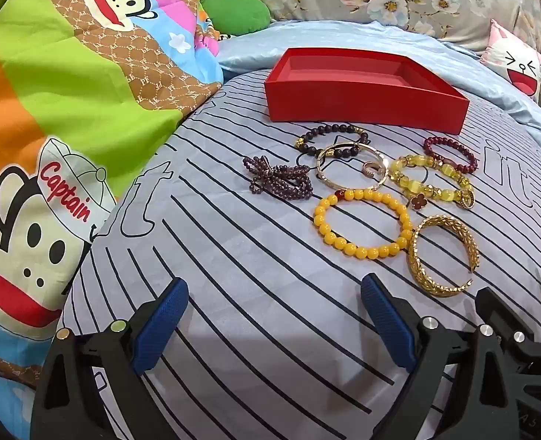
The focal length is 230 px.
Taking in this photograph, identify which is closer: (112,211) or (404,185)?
(404,185)

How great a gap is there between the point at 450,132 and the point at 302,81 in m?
0.190

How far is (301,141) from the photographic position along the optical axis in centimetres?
20.5

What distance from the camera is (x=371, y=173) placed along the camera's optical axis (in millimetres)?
170

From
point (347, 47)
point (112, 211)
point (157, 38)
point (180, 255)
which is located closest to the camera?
point (180, 255)

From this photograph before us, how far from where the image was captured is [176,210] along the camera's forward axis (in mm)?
175

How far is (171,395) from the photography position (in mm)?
89

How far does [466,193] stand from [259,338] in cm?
19.3

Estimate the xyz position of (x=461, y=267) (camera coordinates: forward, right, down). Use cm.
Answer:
(11.1, 12.9, 3.4)

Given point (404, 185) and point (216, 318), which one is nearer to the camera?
point (216, 318)

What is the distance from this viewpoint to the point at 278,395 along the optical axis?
0.089 metres

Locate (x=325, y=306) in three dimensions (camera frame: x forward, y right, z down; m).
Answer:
(0.116, 0.030, 0.048)

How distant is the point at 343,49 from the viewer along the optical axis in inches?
12.86

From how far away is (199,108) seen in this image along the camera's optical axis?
314 millimetres

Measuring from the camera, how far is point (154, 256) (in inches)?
5.88

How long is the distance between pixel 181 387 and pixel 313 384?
7.1 cm

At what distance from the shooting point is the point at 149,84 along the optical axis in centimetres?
27.0

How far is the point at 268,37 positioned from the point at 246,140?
60.8 centimetres

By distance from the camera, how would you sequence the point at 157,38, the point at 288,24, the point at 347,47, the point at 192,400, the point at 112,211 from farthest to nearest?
the point at 288,24, the point at 347,47, the point at 157,38, the point at 112,211, the point at 192,400

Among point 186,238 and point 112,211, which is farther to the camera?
point 112,211

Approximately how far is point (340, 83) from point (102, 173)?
280 mm

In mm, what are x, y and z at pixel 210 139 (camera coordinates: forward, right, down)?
(238, -67, -90)

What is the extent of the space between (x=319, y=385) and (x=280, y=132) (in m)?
0.225
